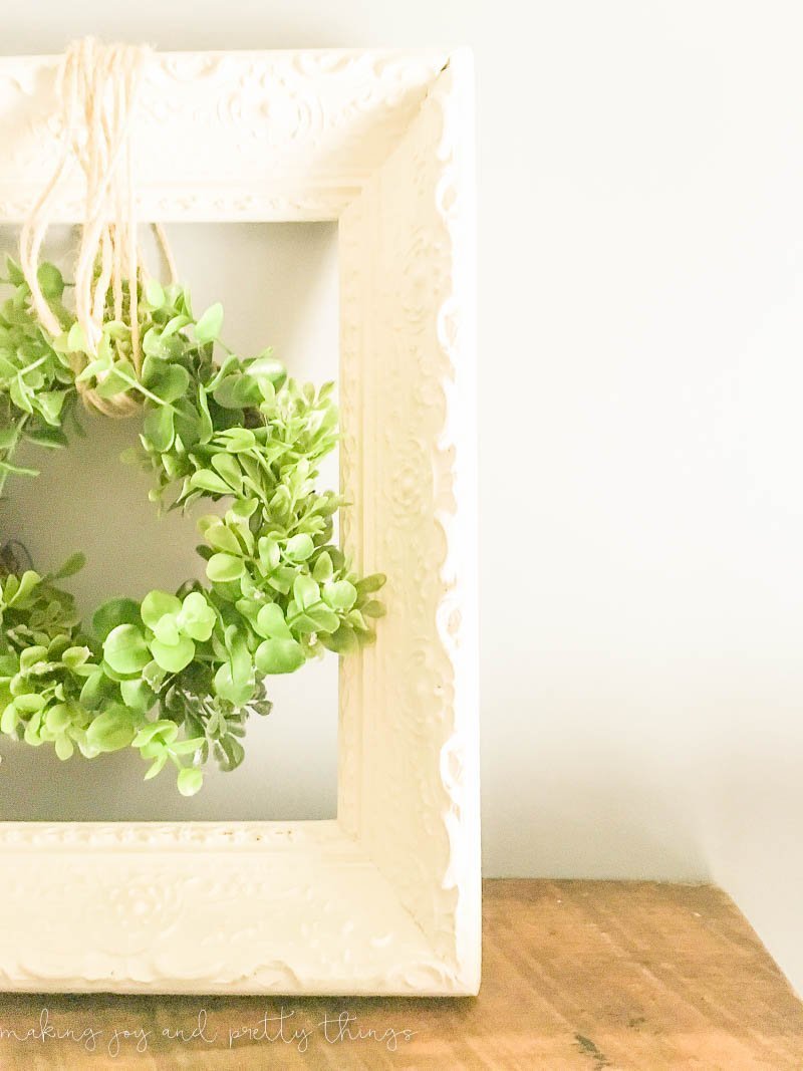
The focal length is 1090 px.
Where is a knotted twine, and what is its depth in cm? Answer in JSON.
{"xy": [106, 202], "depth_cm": 45.1}
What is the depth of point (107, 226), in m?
0.453
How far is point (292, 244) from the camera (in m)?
0.504
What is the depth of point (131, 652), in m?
0.423
